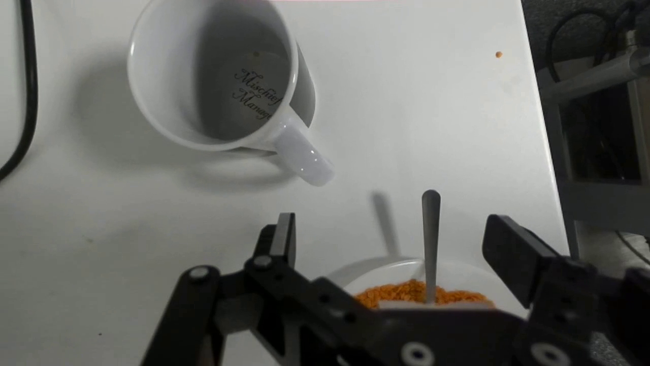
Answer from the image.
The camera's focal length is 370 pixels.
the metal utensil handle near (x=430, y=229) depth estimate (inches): 10.7
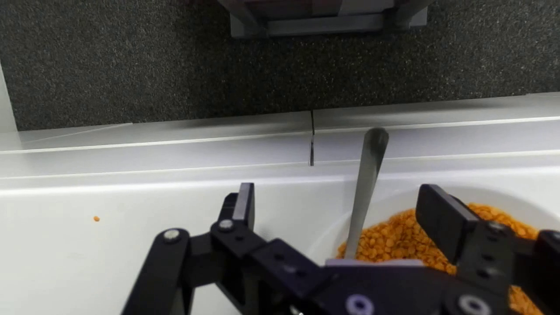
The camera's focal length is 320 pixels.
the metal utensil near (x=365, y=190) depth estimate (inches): 6.9
